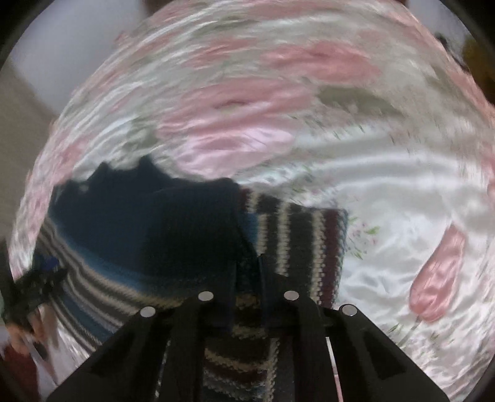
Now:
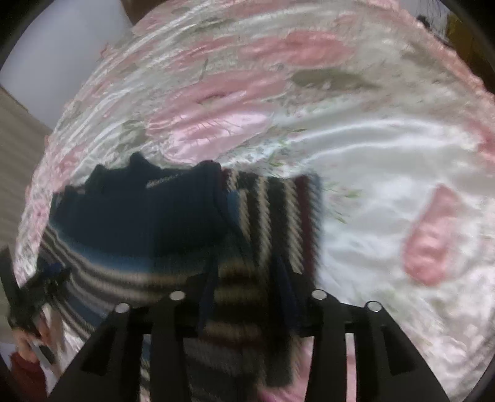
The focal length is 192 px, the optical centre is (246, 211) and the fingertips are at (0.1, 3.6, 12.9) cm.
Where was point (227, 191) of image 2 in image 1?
[246, 213]
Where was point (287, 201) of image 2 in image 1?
[313, 233]
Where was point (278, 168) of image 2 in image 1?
[300, 195]
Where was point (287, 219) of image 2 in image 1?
[311, 252]
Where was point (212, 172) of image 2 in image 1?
[231, 191]
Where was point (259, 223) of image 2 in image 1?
[277, 250]
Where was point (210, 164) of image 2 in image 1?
[230, 183]
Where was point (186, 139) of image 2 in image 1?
[201, 148]
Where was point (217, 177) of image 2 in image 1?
[236, 197]
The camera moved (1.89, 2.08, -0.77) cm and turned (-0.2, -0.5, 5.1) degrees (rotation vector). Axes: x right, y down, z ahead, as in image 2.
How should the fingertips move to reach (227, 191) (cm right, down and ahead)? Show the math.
In image 1: (246, 213)
Lens distortion: small
Corrected for the turn = (246, 213) rotated by (0.2, 0.5, -5.1) degrees = (248, 212)
Shift in x = 248 - 227 = 21 px
Pixels from centre = 248 - 246 = 2 px
Depth = (focal length · move right - pixels from centre · move ahead) / shift = (192 · 1.89 - 2 · (-0.77)) / 21 = (362.88 - (-1.54)) / 21 = 364.42 / 21 = 17.4 cm
Right of the camera = (x - centre x) · depth / focal length = (227 - 246) · 17.4 / 192 = -1.7 cm
Down from the camera = (y - centre y) · depth / focal length = (191 - 211) · 17.4 / 192 = -1.8 cm
Offset = (right, down, depth) - fingertips = (-1.7, -1.8, 17.4) - (0.1, 3.6, 12.9) = (-1.8, -5.4, 4.5) cm
Would the fingertips close on that exact spot? no
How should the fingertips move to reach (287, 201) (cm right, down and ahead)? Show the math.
In image 1: (313, 233)
Lens distortion: small
Corrected for the turn = (313, 233) rotated by (0.2, 0.5, -5.1) degrees = (317, 226)
Shift in x = 317 - 287 = 30 px
Pixels from centre = 317 - 246 = 71 px
Depth = (focal length · move right - pixels from centre · move ahead) / shift = (192 · 1.89 - 71 · (-0.77)) / 30 = (362.88 - (-54.67)) / 30 = 417.55 / 30 = 13.9 cm
Right of the camera = (x - centre x) · depth / focal length = (287 - 246) · 13.9 / 192 = 3.0 cm
Down from the camera = (y - centre y) · depth / focal length = (201 - 211) · 13.9 / 192 = -0.7 cm
Offset = (right, down, depth) - fingertips = (3.0, -0.7, 13.9) - (0.1, 3.6, 12.9) = (2.9, -4.3, 1.0) cm
Would the fingertips close on that exact spot? no
